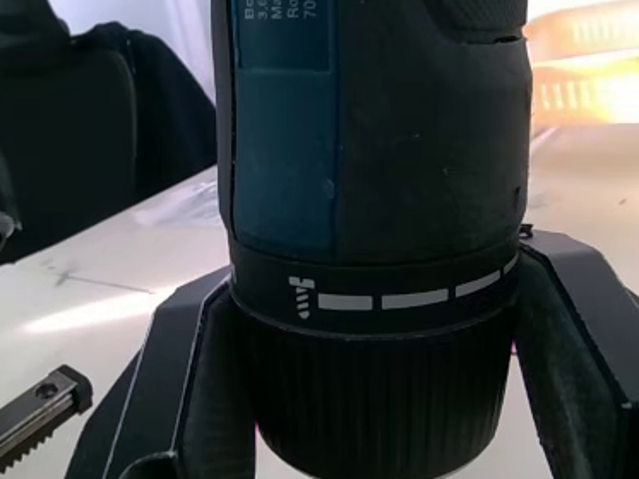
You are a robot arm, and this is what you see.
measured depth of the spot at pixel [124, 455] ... 62 mm.
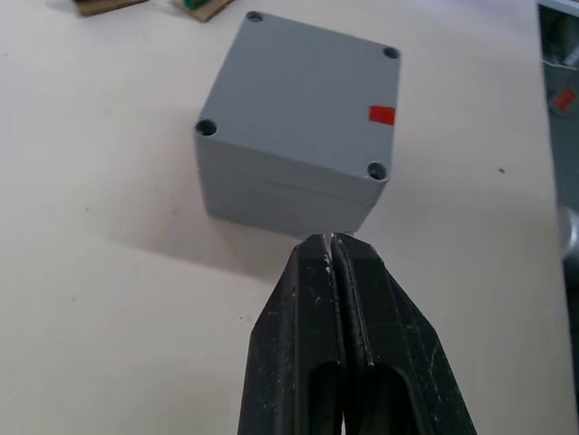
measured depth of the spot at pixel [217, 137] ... 131 mm.
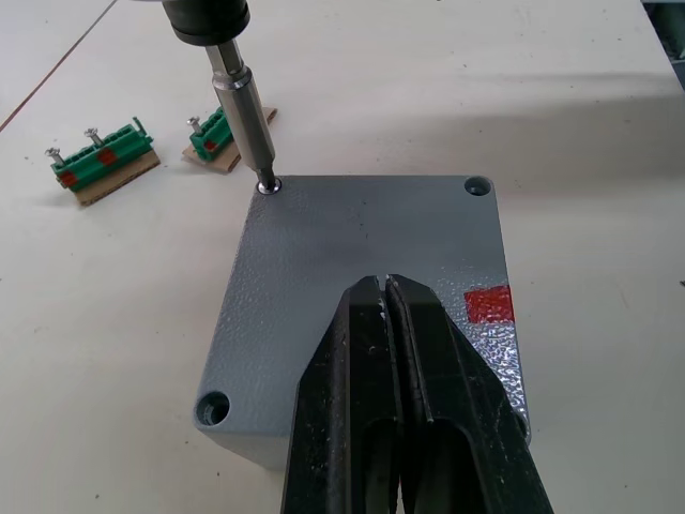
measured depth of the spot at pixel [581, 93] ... 235 mm.
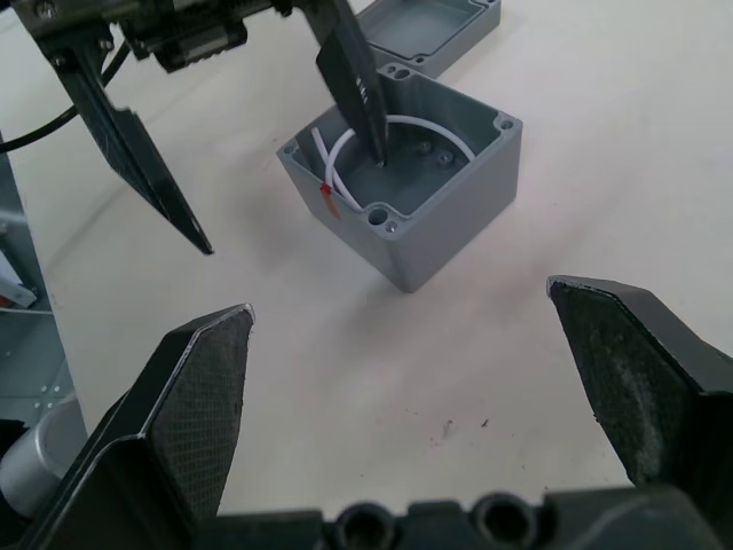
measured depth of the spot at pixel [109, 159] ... 141 mm.
